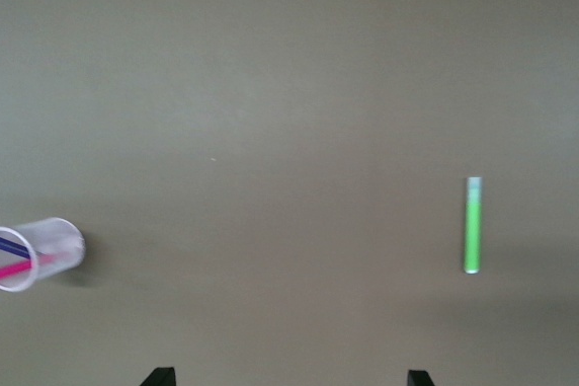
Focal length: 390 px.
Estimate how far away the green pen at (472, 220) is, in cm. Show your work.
Real span: about 13.1 cm
Edges: (471, 273), (473, 177)
Span in the image = sqrt((473 - 471)^2 + (273 - 177)^2) = 96 px
Depth = focal length * real span / span in the image = 390 * 13.1 / 96 = 53.2 cm
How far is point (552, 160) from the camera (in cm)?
50.7
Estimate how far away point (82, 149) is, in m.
0.587
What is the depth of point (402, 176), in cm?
53.6
